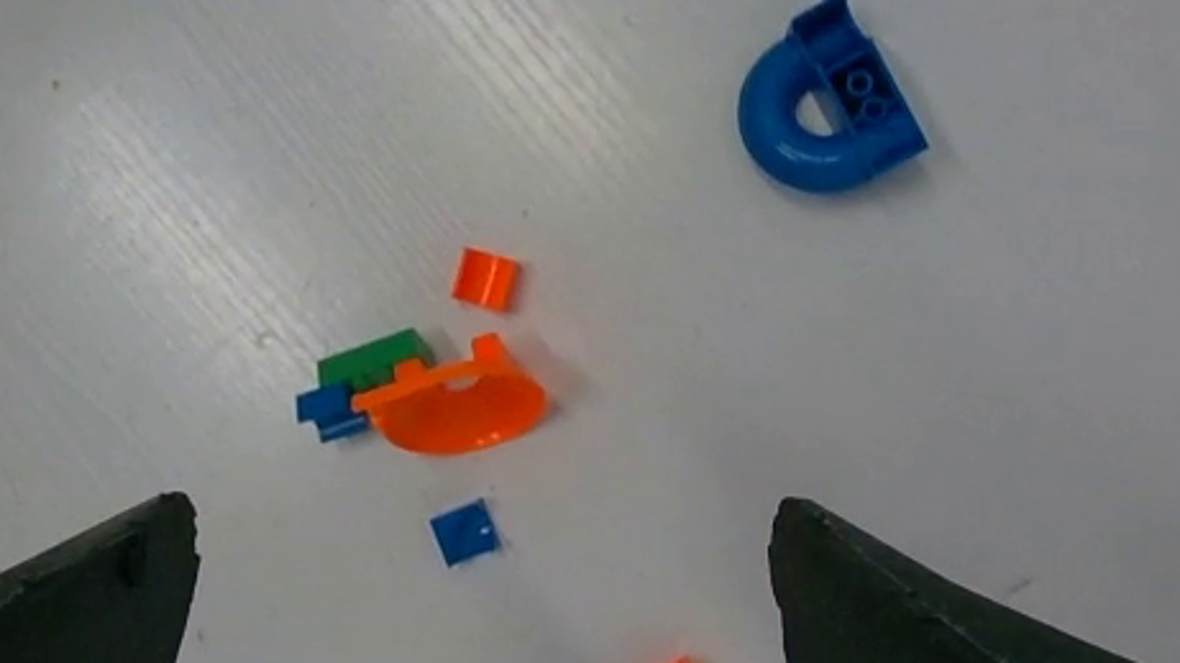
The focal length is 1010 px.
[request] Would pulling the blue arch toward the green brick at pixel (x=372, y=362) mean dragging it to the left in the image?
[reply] yes
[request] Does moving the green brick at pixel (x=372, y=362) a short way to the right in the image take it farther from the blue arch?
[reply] no
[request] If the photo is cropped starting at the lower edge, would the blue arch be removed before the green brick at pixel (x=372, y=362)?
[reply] no
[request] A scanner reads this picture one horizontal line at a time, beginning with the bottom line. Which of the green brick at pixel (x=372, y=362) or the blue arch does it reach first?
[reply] the green brick
